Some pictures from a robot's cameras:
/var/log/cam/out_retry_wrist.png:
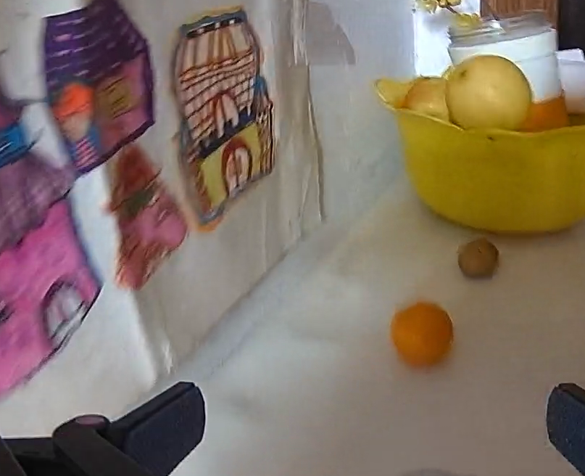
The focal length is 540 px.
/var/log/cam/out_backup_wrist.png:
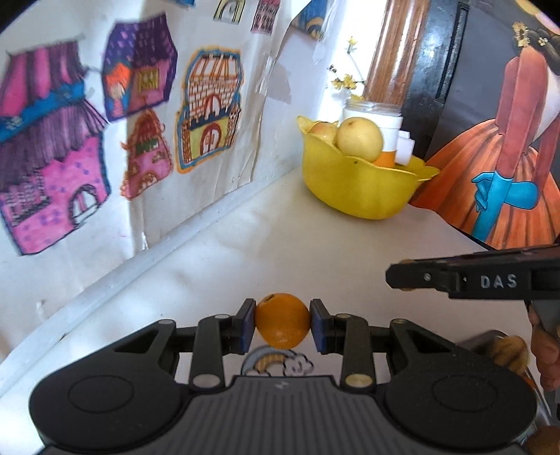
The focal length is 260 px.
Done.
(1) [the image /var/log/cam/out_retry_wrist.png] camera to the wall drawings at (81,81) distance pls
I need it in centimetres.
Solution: ~19.4 cm
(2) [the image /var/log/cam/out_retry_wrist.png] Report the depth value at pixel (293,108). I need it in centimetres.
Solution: ~33.1 cm
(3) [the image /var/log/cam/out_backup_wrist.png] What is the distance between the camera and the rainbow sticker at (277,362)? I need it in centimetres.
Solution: ~17.5 cm
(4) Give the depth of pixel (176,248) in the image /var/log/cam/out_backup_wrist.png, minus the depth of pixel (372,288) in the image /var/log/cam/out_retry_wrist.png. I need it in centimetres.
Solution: -11.4 cm
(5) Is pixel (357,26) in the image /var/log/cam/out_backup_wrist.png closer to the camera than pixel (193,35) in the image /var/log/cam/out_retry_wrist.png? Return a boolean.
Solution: false
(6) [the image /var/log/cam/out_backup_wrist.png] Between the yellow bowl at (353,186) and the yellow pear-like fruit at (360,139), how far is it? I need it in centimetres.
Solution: ~6.5 cm
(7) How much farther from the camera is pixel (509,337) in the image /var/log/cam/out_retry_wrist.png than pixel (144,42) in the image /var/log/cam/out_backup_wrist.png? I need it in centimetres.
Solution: 18.6 cm
